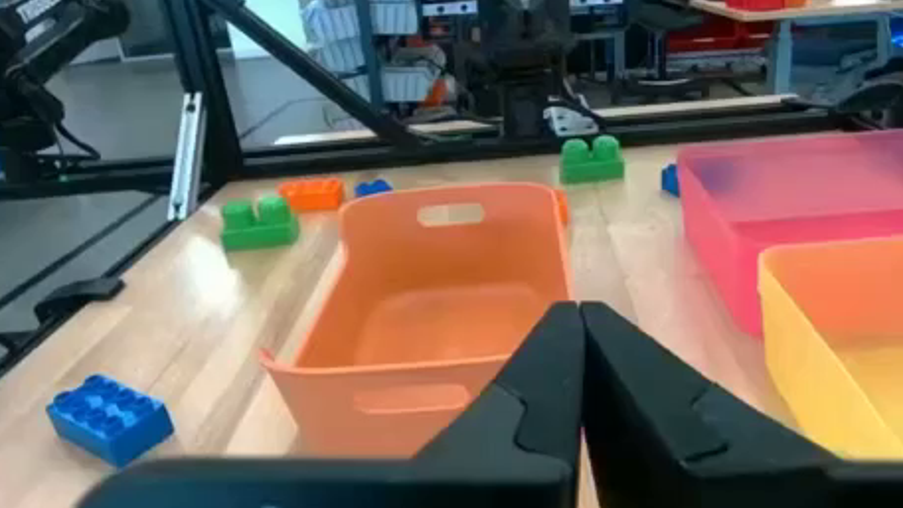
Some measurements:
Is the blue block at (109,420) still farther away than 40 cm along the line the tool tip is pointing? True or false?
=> False.
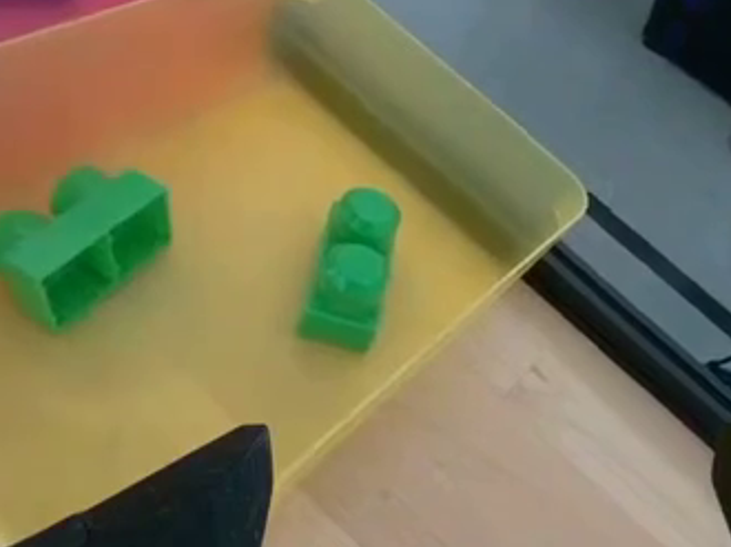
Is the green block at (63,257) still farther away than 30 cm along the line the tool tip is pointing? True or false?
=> False.
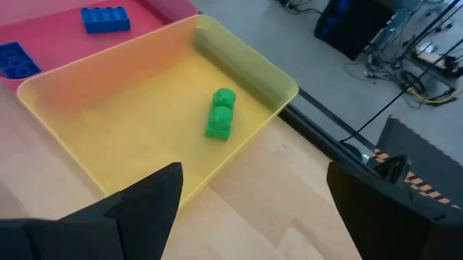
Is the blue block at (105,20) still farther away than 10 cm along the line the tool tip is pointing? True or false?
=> True.
